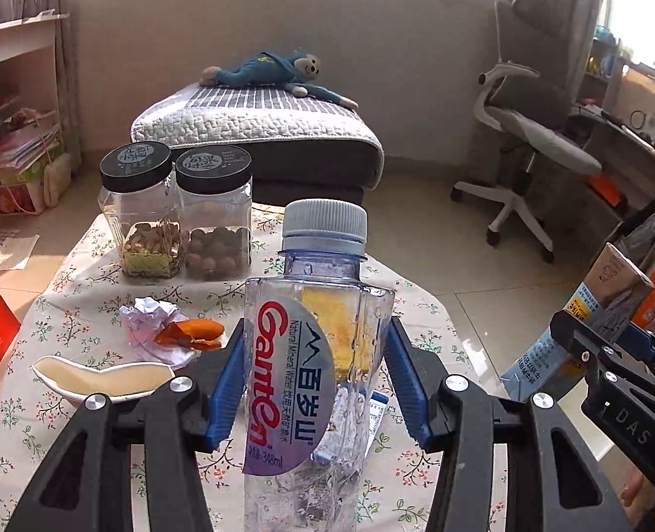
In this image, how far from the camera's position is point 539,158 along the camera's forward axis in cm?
106.4

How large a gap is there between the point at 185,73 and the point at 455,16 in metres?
1.15

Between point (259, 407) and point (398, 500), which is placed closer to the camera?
point (259, 407)

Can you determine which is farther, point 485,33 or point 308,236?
point 485,33

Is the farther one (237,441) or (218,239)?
(218,239)

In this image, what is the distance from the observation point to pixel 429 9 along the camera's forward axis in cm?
86.4

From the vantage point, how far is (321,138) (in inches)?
22.99

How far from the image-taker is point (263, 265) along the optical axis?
16.84 inches

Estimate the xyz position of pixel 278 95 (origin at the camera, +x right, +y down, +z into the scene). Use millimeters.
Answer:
(-132, -463, 727)

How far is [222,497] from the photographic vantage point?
206 mm

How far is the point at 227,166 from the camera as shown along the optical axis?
12.58 inches

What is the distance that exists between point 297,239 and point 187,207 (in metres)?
0.27

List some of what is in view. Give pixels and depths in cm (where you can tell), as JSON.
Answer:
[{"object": "squashed noodle cup", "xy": [103, 376], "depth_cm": 18.4}, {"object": "tilted milk carton", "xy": [592, 309]}, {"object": "swivel chair", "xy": [527, 138], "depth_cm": 83.0}, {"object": "quilted daybed", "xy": [255, 121], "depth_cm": 56.9}, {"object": "tabletop", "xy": [78, 289], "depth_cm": 32.2}, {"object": "plush monkey", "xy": [275, 71], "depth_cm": 75.7}]

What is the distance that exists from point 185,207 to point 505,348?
2.718 ft

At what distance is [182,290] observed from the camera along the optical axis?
0.35 m

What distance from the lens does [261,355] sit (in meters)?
0.09

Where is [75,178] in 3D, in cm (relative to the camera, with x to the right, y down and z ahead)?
(-110.5, -36.6, 95.4)

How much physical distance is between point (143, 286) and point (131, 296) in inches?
0.90
